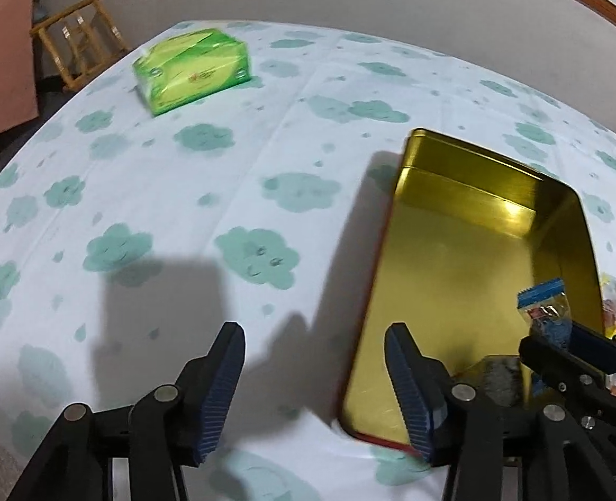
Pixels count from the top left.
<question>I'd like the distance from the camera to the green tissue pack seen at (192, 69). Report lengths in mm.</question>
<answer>317 millimetres.</answer>
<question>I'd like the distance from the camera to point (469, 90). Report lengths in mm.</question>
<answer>393 millimetres.</answer>
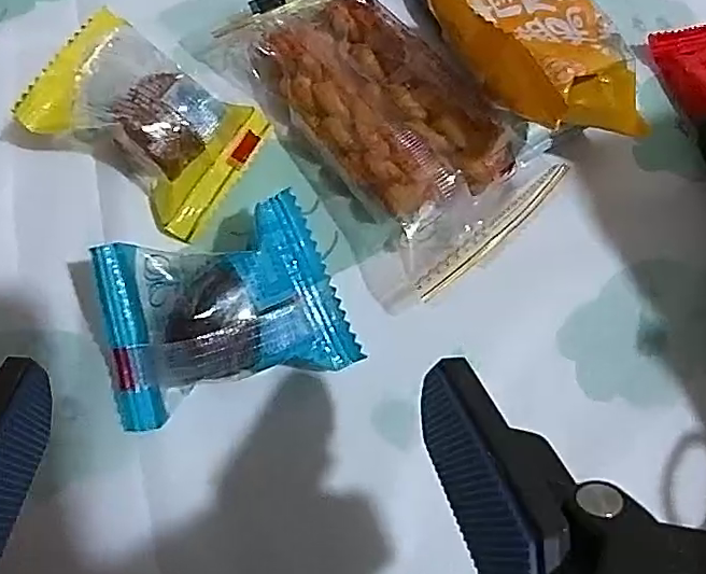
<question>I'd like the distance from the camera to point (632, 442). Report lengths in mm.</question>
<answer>173 millimetres.</answer>
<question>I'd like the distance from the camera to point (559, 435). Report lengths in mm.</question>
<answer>169 millimetres.</answer>
